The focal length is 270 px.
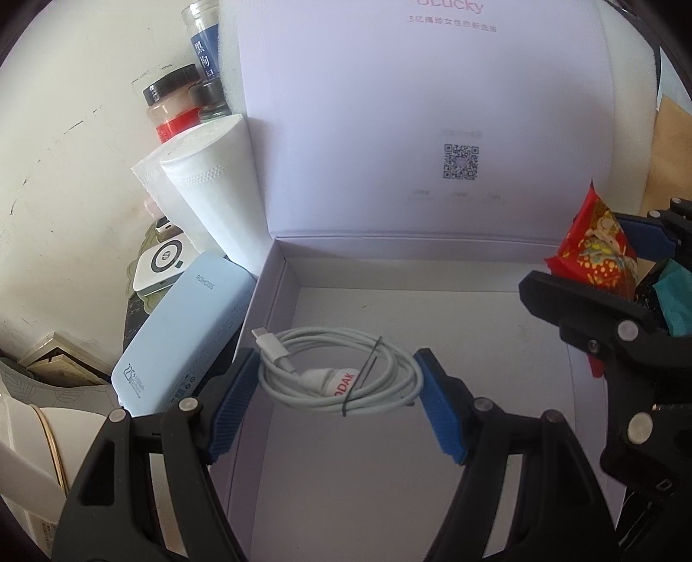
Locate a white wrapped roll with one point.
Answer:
(216,190)

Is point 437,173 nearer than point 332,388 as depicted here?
No

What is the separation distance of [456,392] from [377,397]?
1.19 inches

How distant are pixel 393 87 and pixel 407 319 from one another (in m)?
0.143

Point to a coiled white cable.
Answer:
[372, 389]

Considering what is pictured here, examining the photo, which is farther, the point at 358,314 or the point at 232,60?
the point at 358,314

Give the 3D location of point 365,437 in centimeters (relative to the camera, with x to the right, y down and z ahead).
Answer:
(1.7, 9.5, 13.6)

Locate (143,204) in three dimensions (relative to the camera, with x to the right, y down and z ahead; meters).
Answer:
(-0.262, -0.099, 0.279)

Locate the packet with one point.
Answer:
[597,247]

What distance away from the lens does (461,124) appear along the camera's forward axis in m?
0.104

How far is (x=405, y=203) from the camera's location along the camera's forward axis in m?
0.136

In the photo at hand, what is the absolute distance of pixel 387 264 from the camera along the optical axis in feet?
0.549

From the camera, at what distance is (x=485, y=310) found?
0.169 m

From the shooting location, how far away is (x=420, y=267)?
0.165 meters

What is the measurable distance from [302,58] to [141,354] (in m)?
0.225

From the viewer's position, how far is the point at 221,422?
6.5 cm

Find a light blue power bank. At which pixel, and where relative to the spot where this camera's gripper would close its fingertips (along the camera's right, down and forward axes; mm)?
(186, 333), offset (-108, 5, 35)

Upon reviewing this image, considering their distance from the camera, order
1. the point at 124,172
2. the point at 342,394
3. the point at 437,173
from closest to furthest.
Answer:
the point at 342,394 < the point at 437,173 < the point at 124,172

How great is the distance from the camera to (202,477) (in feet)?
0.134

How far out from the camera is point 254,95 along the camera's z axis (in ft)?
0.369

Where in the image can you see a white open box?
[283, 277]

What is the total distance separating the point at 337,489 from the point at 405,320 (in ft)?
0.392
